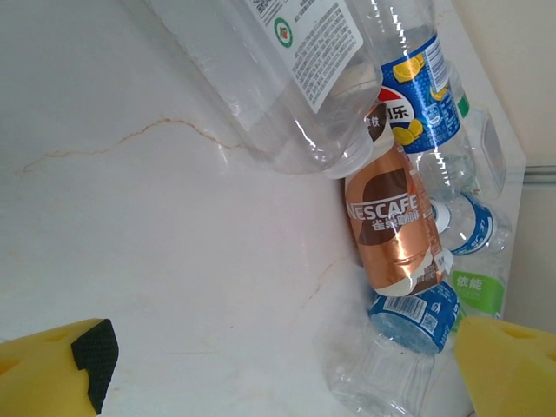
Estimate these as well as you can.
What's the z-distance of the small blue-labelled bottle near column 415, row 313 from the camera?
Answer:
261 mm.
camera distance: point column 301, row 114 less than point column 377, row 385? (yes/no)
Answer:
Yes.
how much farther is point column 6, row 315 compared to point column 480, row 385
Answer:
44 mm.
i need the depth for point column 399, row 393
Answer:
349 mm.
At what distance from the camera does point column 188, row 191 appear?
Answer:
176 mm.
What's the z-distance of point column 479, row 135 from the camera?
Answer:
312 mm.
